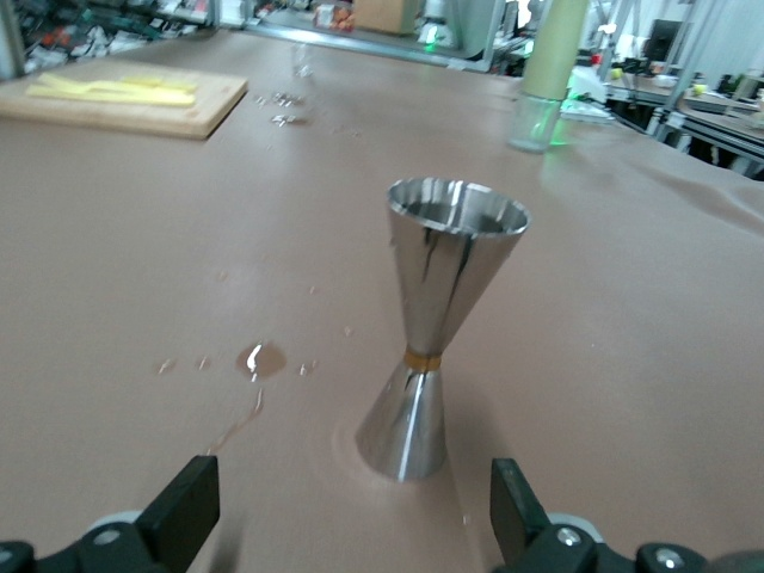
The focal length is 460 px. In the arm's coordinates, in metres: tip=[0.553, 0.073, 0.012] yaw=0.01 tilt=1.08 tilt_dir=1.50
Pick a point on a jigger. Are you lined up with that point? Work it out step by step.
Jigger: pixel (445, 275)
Spot straight below the gripper: (350, 506)
Gap right in the picture ≈ 0.020 m
Gap up in the picture ≈ 0.019 m
Picture right, in the arm's axes = (cos(yaw), sin(yaw)) = (cos(0.01), sin(0.01)) = (1.000, 0.010)
Picture up, in the arm's axes = (-sin(yaw), cos(yaw)) = (-0.010, 1.000)
Move = gap right × picture right + gap up × picture up = 0.020 × (1.000, 0.010) + 0.019 × (-0.010, 1.000) = (0.020, 0.019) m
Goal = tip + move = (0.553, 0.073) + (0.020, 0.019) = (0.573, 0.092) m
Distance to move = √(0.020² + 0.019²) = 0.028 m
Lined up (within 0.02 m)? 0.028 ≥ 0.02, so no
